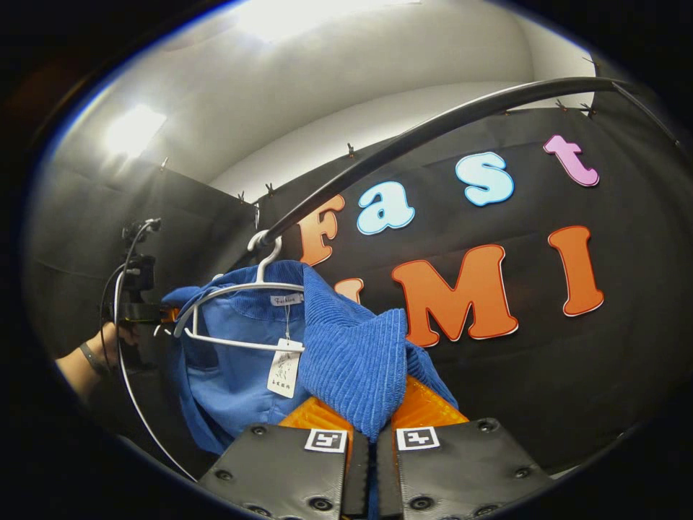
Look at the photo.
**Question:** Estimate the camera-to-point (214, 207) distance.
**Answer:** Somewhere near 1.125 m.

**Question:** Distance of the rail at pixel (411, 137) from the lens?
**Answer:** It's 0.163 m away.

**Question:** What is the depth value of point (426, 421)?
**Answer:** About 0.068 m from the camera.

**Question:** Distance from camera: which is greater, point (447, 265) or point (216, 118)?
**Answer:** I'd go with point (216, 118).

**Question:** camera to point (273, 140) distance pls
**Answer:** Depth: 2.168 m.

